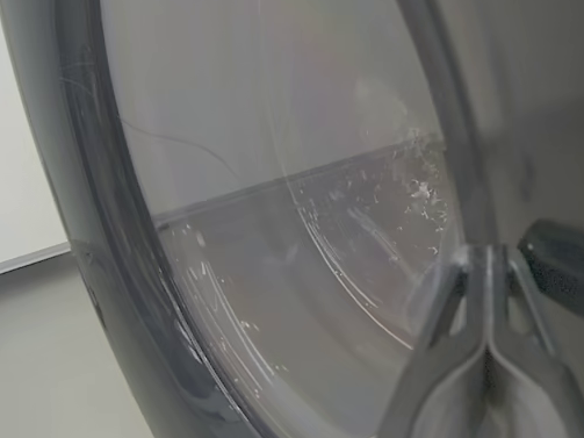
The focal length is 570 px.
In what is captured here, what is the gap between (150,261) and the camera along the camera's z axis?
0.40 m

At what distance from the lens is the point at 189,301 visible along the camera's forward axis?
385 millimetres

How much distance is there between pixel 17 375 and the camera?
0.99 meters

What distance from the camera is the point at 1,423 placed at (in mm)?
887

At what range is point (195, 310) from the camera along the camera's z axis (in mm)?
383

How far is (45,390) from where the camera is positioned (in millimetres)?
939
